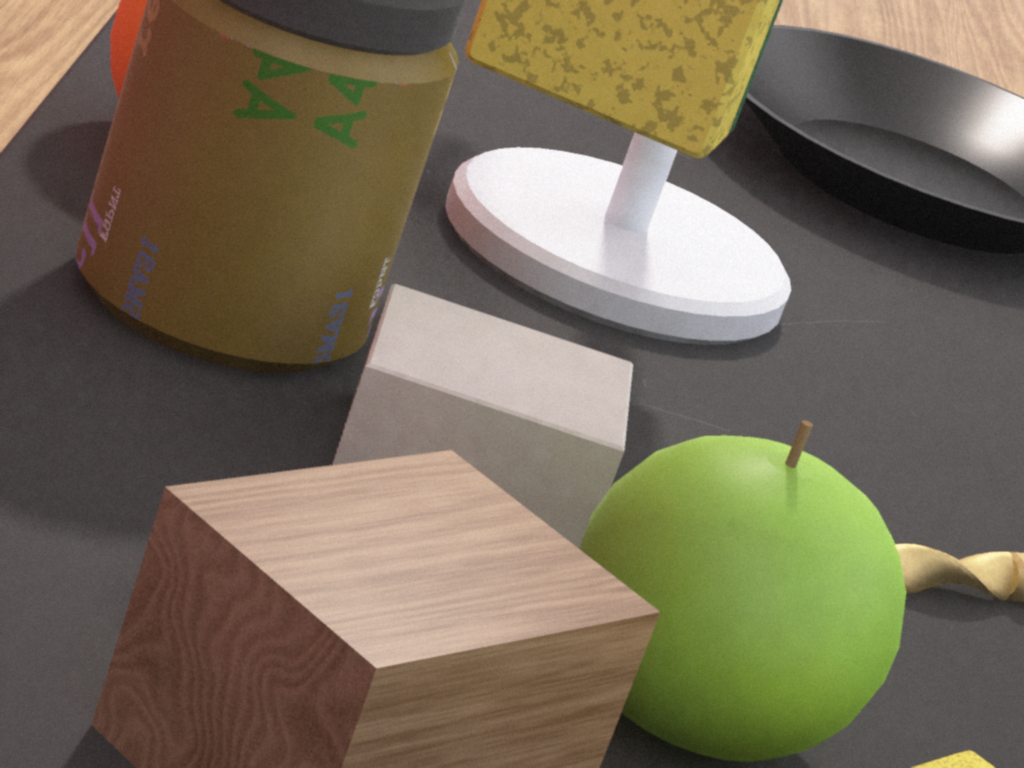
| the plate @ x=897, y=135 camera range (centimetres) | 111.5 |
| distance from camera to the point at x=87, y=250 (centimetres) | 76.2 |
| viewer distance to the block @ x=368, y=627 (centimetres) | 54.4 |
